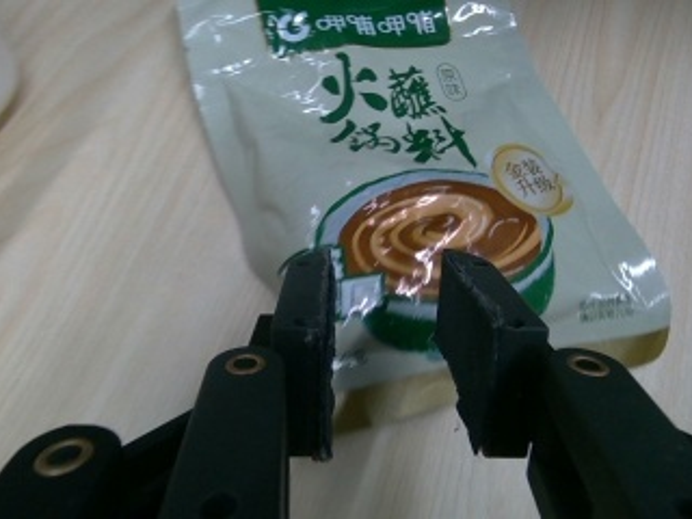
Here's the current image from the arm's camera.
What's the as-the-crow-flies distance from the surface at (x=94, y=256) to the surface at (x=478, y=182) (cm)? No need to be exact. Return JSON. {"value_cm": 12}
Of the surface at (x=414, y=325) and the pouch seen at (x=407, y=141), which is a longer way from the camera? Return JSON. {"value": "pouch seen at (x=407, y=141)"}
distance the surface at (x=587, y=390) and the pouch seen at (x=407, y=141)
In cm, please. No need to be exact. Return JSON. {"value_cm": 11}
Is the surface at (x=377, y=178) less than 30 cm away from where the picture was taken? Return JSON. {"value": true}
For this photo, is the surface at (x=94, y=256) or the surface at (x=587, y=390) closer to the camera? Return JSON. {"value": "surface at (x=587, y=390)"}
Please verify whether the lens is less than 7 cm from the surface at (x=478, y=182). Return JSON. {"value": false}
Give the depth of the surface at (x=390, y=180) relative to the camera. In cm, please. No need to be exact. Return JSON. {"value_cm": 14}
